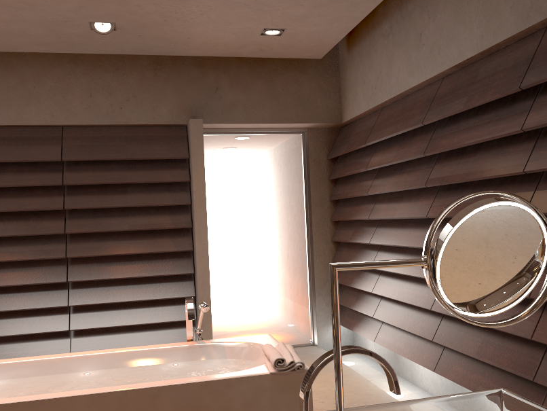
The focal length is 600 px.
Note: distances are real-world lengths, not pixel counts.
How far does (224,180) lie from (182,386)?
3.02m

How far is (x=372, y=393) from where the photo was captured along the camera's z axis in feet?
12.8

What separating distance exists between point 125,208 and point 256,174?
1203 mm

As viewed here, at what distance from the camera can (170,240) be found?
4972 mm

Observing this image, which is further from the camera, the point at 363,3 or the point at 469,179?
the point at 363,3

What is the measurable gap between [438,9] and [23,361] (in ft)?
9.98

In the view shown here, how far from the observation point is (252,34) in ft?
14.3

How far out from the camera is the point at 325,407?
3.69 metres

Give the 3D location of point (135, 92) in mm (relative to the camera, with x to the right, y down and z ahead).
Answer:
(-1123, -917, 4981)

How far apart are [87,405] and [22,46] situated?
2.98m

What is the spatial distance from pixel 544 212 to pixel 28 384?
2.57 m

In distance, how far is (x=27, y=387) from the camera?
295cm

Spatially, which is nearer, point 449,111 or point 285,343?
point 449,111

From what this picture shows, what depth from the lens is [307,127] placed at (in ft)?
18.1

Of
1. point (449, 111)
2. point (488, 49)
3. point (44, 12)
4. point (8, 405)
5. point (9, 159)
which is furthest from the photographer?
point (9, 159)

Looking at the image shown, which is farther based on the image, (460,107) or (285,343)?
(285,343)

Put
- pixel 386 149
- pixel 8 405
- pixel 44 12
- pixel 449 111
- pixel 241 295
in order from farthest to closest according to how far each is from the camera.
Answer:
pixel 241 295, pixel 386 149, pixel 44 12, pixel 449 111, pixel 8 405

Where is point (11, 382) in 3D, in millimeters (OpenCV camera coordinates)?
(-1316, 890, 3075)

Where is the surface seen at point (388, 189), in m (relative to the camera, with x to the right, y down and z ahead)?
(0.81, -0.11, 4.20)

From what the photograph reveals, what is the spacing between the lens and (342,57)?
5.28 meters

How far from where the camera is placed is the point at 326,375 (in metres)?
4.44

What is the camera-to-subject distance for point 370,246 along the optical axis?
480cm

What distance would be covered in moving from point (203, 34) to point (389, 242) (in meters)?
1.98
